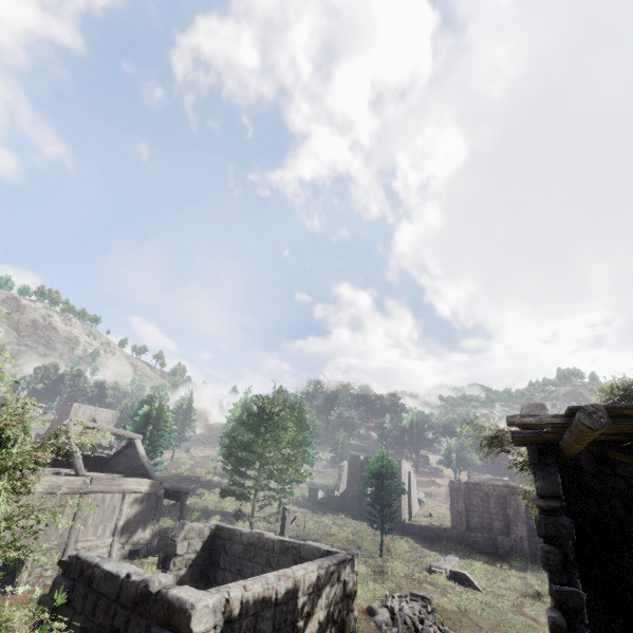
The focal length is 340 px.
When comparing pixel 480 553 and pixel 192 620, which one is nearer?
pixel 192 620

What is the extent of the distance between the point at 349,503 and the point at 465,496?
12.0 metres

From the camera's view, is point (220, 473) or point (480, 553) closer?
point (480, 553)

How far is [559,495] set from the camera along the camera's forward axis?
6311mm

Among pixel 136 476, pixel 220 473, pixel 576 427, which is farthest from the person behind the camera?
pixel 220 473

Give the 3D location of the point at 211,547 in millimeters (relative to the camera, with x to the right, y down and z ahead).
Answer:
(-3709, 8247, 11880)

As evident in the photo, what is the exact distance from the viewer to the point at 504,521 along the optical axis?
101 feet

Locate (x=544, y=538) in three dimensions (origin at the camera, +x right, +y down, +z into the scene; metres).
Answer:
(4.18, 4.08, 6.08)

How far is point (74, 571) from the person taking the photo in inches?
274

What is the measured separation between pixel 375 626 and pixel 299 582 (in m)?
11.8

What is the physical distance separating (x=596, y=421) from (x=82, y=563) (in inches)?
371

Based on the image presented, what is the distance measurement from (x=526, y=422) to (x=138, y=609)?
7.00m

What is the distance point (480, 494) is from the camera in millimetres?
32544

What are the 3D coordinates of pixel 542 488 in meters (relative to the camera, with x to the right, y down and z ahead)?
(4.42, 3.39, 6.52)

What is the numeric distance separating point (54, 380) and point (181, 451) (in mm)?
30810

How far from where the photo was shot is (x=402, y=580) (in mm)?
20997

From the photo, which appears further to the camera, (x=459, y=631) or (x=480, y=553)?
(x=480, y=553)

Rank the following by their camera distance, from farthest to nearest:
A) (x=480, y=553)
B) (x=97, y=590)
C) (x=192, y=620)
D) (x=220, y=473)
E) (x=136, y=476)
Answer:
(x=220, y=473) > (x=480, y=553) > (x=136, y=476) > (x=97, y=590) > (x=192, y=620)

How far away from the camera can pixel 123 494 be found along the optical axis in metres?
20.1

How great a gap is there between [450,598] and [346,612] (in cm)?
1616

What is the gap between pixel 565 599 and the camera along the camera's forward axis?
5.07m

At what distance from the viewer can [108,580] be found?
6312 millimetres

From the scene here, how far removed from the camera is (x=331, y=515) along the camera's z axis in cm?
3380
